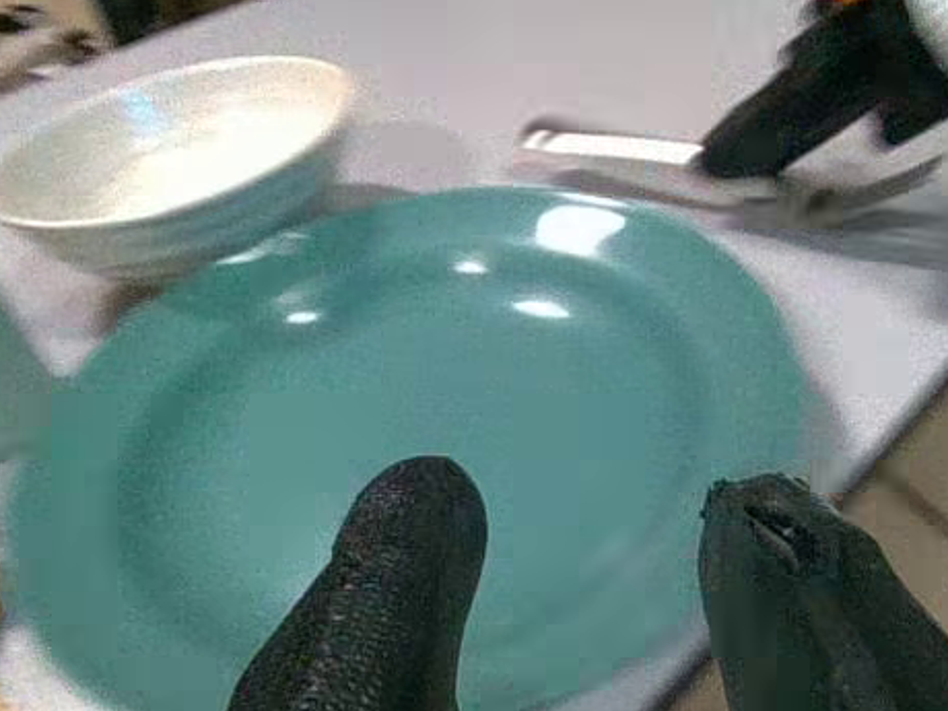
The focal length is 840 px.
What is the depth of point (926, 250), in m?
0.307
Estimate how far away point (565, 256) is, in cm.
30.4
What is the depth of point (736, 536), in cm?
9.0
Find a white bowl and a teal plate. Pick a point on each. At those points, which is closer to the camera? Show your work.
White bowl: pixel (167, 174), depth ≈ 39.4 cm
Teal plate: pixel (565, 343), depth ≈ 28.5 cm
Compare the depths: 28.5 < 39.4
Answer: teal plate
